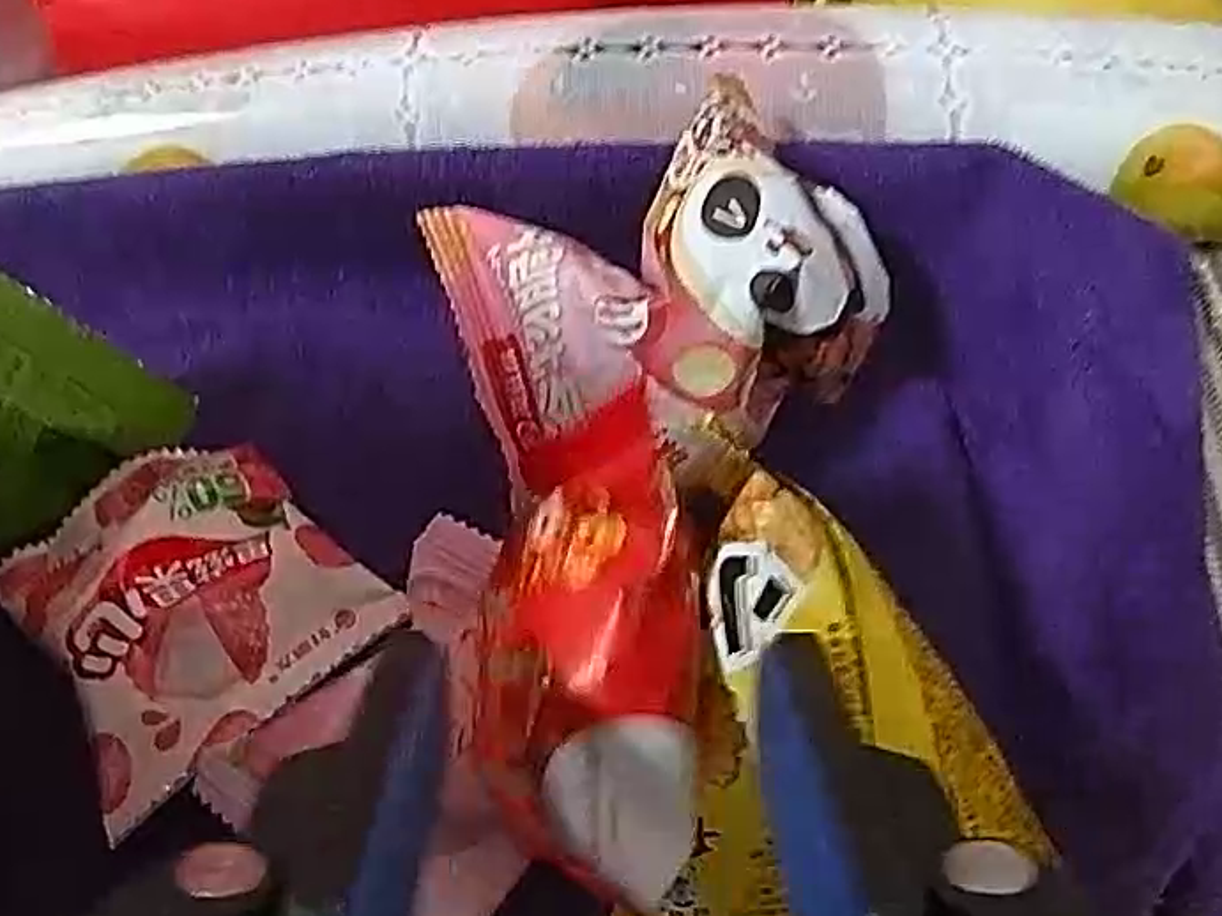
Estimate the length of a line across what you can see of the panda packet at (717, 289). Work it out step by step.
Real size ~ 7.9 cm
Opposite edges: (477, 397), (863, 224)
Size in the image = sqrt((863 - 477)**2 + (397 - 224)**2) = 423 px
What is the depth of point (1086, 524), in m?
0.17
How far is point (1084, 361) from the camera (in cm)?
19.3
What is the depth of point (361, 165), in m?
0.24
